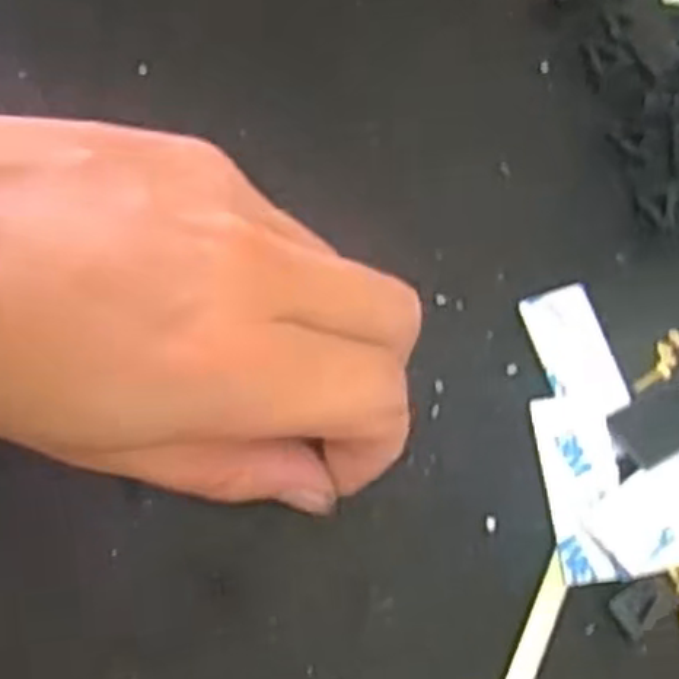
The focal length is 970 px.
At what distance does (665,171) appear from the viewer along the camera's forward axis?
29.9cm

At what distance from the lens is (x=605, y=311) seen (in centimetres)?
28.5

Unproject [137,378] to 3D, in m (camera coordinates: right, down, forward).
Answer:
(-0.041, 0.008, 0.197)

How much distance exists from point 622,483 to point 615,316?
0.051 m

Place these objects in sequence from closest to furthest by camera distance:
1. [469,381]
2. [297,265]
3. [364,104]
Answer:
[297,265] < [469,381] < [364,104]

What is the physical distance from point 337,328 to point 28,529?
107 millimetres

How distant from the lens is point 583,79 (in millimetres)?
311

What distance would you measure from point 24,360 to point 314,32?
169mm

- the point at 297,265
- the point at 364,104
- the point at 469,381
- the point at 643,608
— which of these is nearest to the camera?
the point at 297,265

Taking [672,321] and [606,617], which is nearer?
[606,617]

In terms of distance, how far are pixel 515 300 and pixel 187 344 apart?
12.2 cm

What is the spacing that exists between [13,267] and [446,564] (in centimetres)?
13.4

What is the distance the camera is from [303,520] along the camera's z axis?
258mm

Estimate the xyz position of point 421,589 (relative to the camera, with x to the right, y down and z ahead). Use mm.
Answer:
(22, 67, 253)

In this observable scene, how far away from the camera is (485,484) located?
266mm

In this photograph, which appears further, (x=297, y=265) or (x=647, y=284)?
(x=647, y=284)

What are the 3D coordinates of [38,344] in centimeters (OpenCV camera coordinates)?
(-6.1, 0.1, 19.4)

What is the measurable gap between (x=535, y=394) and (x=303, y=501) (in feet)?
0.244

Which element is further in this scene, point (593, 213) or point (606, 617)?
point (593, 213)

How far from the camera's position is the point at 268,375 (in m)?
0.205

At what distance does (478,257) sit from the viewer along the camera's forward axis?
291 millimetres

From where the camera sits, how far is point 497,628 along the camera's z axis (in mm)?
250

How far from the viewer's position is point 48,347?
0.194 metres
